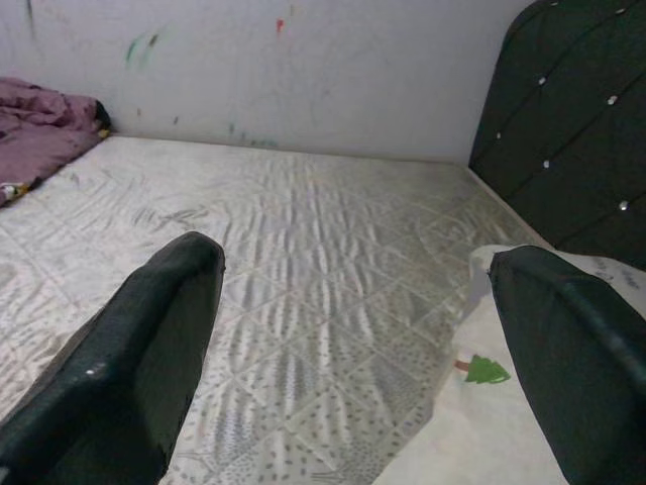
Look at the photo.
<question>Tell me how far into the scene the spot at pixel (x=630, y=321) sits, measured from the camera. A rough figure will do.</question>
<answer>7 cm</answer>
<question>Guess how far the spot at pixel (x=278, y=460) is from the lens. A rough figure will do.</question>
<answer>47 cm</answer>
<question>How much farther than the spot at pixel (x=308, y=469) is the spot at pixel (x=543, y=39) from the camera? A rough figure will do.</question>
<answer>60 cm</answer>
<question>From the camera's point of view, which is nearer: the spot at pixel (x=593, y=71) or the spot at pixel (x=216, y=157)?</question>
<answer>the spot at pixel (x=593, y=71)</answer>
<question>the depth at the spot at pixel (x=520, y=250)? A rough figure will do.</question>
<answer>10 cm</answer>
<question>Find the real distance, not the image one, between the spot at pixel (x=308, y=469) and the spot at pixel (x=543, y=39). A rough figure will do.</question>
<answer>114 cm</answer>
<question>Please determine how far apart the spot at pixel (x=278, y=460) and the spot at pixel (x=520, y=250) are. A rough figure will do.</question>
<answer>46 cm</answer>
